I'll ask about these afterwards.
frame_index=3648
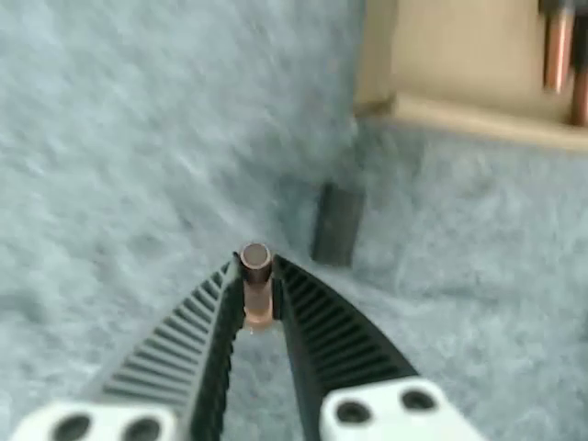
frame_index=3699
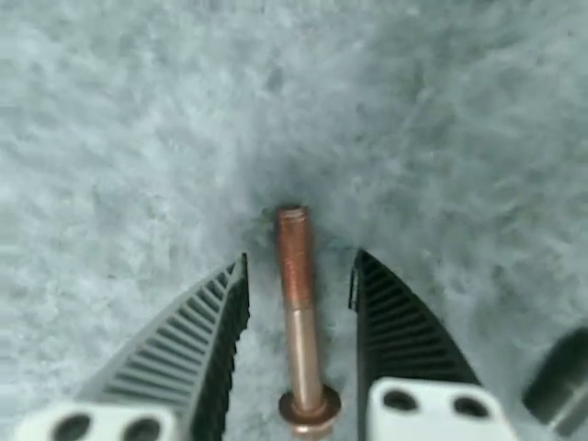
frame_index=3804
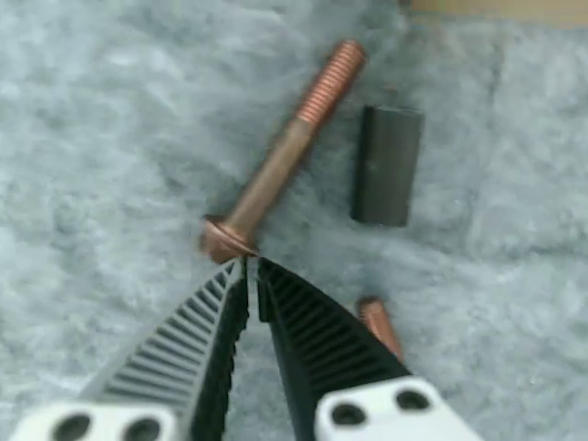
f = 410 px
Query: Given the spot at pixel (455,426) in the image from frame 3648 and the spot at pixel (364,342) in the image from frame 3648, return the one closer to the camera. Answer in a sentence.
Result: It's the spot at pixel (455,426) in the image from frame 3648.
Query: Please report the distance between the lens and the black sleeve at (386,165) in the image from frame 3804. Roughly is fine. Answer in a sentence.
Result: That's 13cm.
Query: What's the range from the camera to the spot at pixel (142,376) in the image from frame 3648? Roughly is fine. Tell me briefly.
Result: Maybe 8cm.
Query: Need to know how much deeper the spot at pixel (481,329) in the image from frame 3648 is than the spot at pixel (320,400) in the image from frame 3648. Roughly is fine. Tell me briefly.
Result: Estimated 12cm.
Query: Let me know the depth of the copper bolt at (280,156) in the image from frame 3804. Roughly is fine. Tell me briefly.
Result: Approximately 13cm.
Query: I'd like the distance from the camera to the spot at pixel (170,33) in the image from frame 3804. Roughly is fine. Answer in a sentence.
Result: Its depth is about 13cm.
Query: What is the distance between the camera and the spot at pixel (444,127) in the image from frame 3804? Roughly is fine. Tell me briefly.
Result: Roughly 14cm.
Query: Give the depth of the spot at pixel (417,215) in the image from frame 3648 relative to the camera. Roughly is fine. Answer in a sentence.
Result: The camera is 19cm from the spot at pixel (417,215) in the image from frame 3648.
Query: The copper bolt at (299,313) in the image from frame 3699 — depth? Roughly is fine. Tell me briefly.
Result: Looks like 13cm.
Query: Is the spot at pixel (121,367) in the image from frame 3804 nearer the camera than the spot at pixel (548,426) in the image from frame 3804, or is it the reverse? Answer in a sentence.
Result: The spot at pixel (121,367) in the image from frame 3804 is nearer the lens.
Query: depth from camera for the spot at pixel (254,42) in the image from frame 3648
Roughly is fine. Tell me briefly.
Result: About 18cm.
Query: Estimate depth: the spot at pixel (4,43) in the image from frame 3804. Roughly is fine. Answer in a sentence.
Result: The camera is 12cm from the spot at pixel (4,43) in the image from frame 3804.
